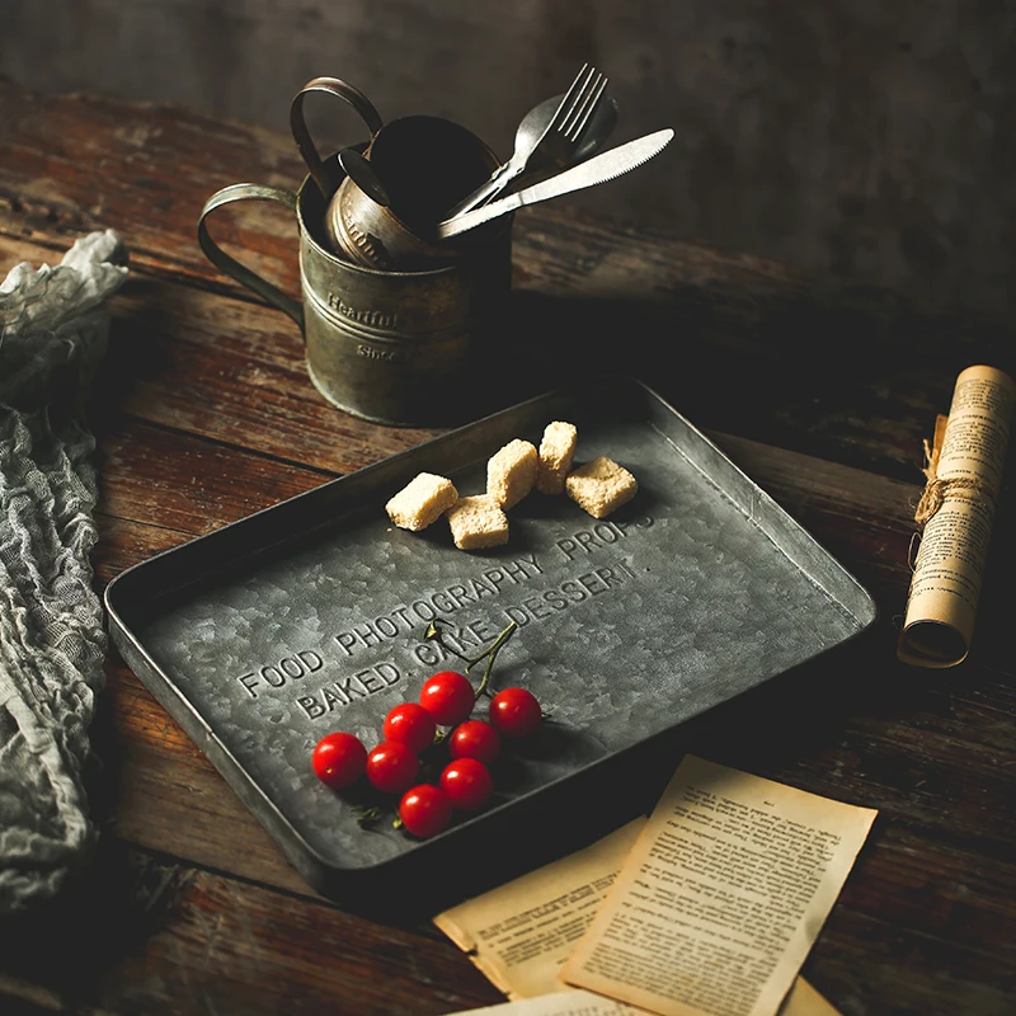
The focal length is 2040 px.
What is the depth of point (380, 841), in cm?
93.1
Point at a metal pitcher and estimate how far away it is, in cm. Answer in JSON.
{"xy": [379, 306], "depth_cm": 108.0}
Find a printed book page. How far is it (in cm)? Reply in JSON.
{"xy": [539, 917], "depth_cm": 92.3}
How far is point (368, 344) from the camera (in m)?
1.105
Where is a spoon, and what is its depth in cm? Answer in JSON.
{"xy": [532, 153], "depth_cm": 106.0}
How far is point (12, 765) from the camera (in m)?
0.944
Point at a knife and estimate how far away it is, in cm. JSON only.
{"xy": [564, 180], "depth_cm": 103.9}
